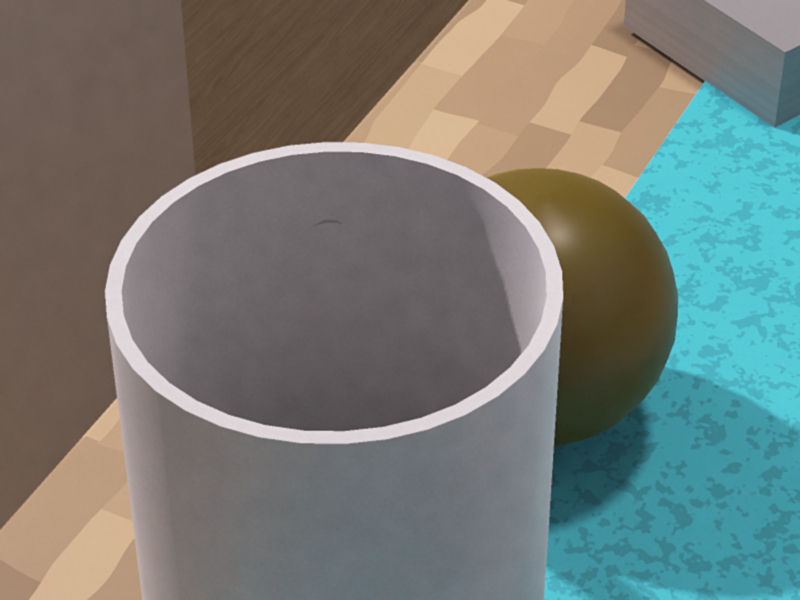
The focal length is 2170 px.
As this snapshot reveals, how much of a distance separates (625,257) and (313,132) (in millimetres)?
1642

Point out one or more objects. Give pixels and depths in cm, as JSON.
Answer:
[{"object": "mug", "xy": [337, 343], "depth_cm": 47.0}]

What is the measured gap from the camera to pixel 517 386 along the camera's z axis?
387 mm

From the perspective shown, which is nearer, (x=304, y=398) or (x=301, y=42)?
(x=304, y=398)

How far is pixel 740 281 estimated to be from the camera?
22.70 inches

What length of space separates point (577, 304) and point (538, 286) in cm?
7.1

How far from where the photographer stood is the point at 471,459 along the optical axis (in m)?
0.388

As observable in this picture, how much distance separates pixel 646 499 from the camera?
0.517 metres

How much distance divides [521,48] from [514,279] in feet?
0.796

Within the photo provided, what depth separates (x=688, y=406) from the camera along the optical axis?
0.541 metres

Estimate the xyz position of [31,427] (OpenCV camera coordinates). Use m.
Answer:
(-0.280, 0.097, 1.645)

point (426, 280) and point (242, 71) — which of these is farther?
point (242, 71)

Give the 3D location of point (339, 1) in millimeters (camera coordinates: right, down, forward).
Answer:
(-64, -316, 2294)

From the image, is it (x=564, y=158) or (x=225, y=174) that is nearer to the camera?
(x=225, y=174)

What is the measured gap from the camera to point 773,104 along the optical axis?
2.043 feet

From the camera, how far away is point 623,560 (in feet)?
1.650

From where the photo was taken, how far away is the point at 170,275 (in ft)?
1.419

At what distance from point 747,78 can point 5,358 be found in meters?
1.035
